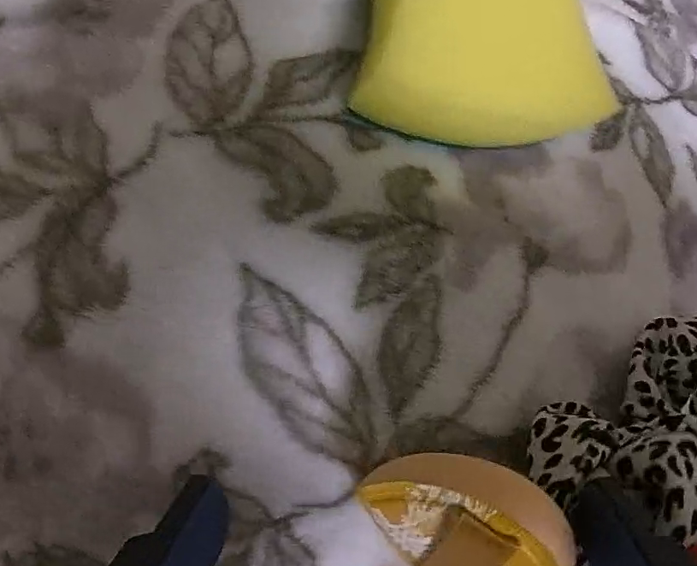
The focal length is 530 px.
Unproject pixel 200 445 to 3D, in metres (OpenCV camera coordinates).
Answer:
(-0.037, 0.038, 0.120)

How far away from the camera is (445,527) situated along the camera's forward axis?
3.91 inches

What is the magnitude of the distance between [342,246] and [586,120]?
0.264ft

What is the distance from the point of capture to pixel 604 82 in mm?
137

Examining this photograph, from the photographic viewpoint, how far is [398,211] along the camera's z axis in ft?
0.47

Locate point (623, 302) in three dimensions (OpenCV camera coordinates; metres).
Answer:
(0.091, 0.005, 0.158)

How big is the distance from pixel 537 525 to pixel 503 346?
6.3 cm

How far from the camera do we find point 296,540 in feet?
0.39

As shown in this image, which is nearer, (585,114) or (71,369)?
(71,369)

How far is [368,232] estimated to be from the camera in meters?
0.14

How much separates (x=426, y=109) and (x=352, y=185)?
0.095 ft

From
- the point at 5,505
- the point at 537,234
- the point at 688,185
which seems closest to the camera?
the point at 5,505

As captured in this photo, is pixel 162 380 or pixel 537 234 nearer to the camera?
pixel 162 380

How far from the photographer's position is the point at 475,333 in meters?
0.14

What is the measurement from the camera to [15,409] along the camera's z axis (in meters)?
0.11

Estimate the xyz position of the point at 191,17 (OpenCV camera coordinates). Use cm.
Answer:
(-4.9, -8.3, 14.3)

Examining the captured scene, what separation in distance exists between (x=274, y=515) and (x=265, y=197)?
0.08 m

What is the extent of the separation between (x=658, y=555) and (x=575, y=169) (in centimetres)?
12.9

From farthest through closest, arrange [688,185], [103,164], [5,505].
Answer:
[688,185] > [103,164] > [5,505]

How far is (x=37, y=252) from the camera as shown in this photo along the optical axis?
0.392 feet

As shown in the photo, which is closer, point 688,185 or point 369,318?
point 369,318

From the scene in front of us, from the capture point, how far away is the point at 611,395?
15.0cm

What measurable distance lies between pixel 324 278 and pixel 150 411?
2.19 inches
